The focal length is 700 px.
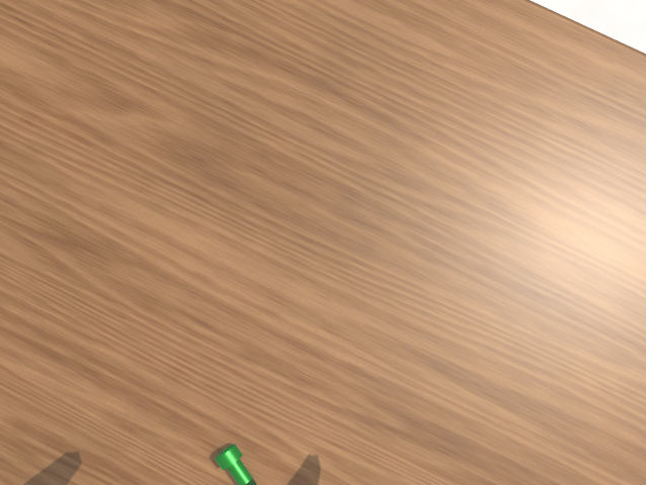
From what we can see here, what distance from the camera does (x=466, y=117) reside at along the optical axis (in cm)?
23.4

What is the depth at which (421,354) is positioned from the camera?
0.227 m

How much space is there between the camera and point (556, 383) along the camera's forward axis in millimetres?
227

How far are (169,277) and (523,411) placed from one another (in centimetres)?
12.2

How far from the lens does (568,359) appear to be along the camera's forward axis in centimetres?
22.8

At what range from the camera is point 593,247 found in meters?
0.231

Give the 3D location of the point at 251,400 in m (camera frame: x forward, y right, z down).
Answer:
(0.225, -0.023, 0.051)

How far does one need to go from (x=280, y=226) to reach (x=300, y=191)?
0.53 inches

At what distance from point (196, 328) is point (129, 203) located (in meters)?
0.047

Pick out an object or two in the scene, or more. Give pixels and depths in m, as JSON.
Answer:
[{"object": "bolt", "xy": [234, 465], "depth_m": 0.217}]

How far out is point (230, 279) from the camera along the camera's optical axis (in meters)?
0.228

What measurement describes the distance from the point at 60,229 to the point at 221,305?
0.059 metres

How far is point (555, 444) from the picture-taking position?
22.6 cm

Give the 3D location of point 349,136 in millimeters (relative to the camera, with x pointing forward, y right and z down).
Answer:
(232, 9, -35)

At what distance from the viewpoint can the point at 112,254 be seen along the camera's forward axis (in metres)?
0.228
